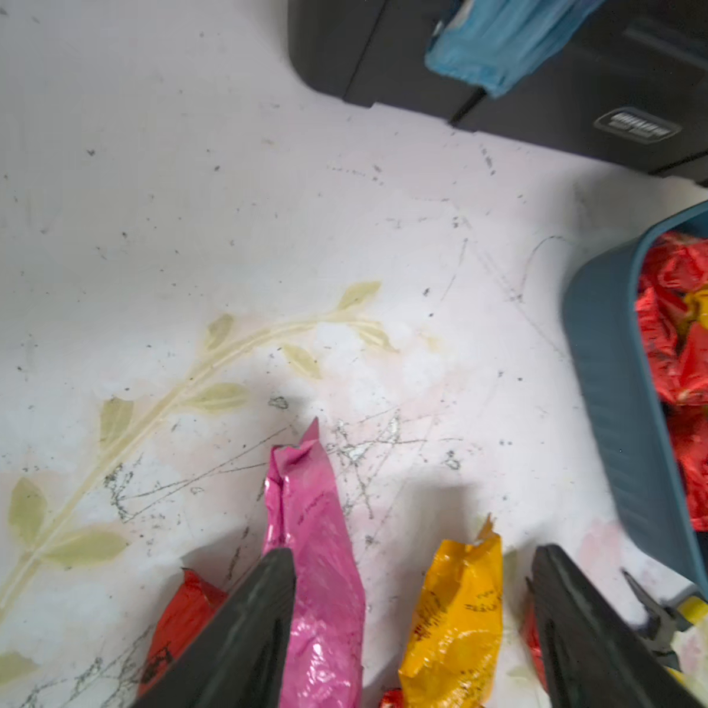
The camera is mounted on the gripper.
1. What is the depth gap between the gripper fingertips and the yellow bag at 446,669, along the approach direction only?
5.1 centimeters in the pointing direction.
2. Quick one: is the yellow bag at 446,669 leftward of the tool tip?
Nope.
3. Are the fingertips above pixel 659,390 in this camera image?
Nope.
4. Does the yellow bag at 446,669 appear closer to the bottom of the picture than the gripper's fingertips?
Yep.
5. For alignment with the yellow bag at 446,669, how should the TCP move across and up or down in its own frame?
The gripper should go 1.7 centimeters to the right and 14.8 centimeters down.
